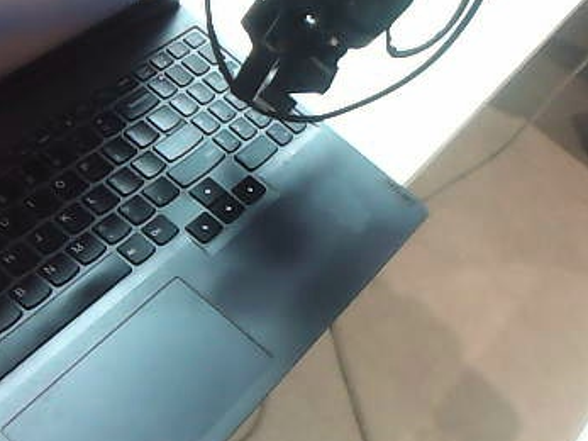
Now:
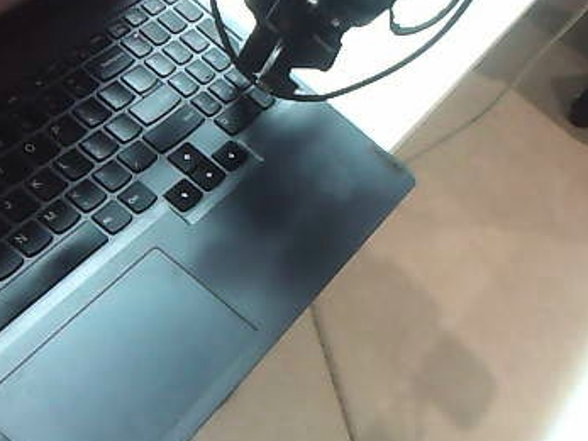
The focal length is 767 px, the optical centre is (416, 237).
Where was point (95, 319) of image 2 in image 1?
[118, 346]
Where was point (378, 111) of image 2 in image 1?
[392, 146]
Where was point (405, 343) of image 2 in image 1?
[428, 379]
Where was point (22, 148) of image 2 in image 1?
[52, 184]
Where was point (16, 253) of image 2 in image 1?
[44, 283]
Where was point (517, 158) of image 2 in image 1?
[538, 194]
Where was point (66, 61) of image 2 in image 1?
[95, 103]
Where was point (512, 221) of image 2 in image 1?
[534, 256]
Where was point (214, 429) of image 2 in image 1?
out of view
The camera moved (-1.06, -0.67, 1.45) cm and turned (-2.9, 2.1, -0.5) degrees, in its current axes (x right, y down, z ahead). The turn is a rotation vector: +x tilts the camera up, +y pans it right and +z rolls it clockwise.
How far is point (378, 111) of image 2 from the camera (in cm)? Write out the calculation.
In image 1: (392, 146)
Lens distortion: small
Corrected for the turn = (392, 146) rotated by (2.9, -2.1, 0.5) degrees = (365, 106)
Shift in x = 365 - 378 = -13 px
Pixels from centre = 365 - 416 = -51 px
Depth = (focal length * move right - pixels from centre * move ahead) / shift = (767 * (-1.06) - (-51) * 1.45) / (-13) = (-813.02 - (-73.95)) / (-13) = -739.07 / (-13) = 56.9 cm
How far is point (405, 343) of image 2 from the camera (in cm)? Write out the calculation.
In image 1: (428, 379)
Lens distortion: small
Corrected for the turn = (428, 379) rotated by (2.9, -2.1, 0.5) degrees = (399, 339)
Shift in x = 399 - 405 = -6 px, too small to triangulate
Estimated depth ~ 133.3 cm
